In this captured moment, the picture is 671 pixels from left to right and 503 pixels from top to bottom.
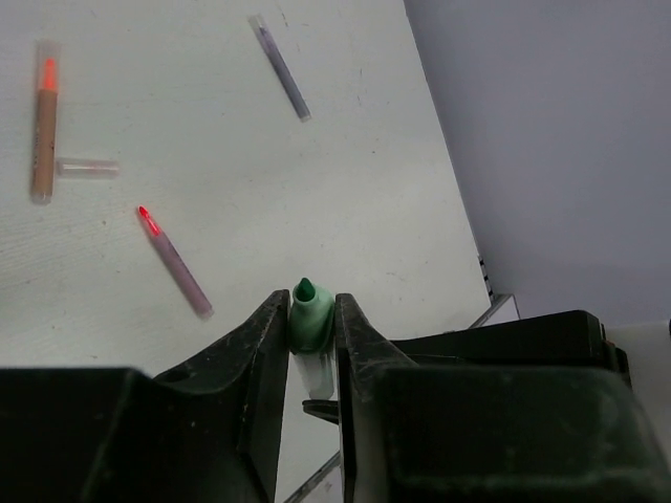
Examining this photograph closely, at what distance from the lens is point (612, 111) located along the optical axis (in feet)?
1.855

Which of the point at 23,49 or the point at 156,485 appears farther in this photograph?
the point at 23,49

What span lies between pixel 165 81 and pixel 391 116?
12.88 inches

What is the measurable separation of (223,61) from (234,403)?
1.362 feet

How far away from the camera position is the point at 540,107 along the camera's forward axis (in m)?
0.622

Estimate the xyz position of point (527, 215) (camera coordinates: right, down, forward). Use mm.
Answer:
(336, -67, 686)

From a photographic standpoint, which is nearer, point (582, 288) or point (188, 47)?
point (188, 47)

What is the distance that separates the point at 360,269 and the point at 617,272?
427 millimetres

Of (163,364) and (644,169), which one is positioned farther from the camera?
(644,169)

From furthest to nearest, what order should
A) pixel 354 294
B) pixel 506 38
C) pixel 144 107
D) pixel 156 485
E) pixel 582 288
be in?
pixel 582 288, pixel 506 38, pixel 354 294, pixel 144 107, pixel 156 485

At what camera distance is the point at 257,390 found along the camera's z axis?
0.075 m

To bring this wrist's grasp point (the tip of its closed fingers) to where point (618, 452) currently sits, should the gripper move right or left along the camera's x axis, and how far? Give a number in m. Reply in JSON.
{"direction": "right", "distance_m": 0.027}

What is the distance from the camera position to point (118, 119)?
32.9cm

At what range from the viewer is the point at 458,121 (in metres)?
0.709

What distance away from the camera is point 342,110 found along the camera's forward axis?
1.683 ft

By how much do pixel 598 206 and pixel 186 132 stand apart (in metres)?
0.592

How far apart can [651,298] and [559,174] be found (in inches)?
9.00

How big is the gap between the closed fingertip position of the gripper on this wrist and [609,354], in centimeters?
12.7

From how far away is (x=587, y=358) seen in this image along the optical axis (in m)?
0.161

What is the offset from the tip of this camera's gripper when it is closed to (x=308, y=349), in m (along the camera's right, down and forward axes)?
(-0.001, 0.013, -0.018)

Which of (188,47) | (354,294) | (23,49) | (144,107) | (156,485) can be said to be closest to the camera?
(156,485)

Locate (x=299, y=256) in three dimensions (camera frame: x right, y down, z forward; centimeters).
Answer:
(-3.0, 0.1, 43.7)

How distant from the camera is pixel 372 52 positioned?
573mm

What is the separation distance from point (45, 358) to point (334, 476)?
29.8cm

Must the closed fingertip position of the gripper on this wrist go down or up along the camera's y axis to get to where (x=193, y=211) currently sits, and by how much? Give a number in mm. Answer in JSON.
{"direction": "up", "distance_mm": 56}

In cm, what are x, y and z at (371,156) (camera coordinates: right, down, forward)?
(5.8, -13.0, 54.1)

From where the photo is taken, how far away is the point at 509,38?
2.029 ft
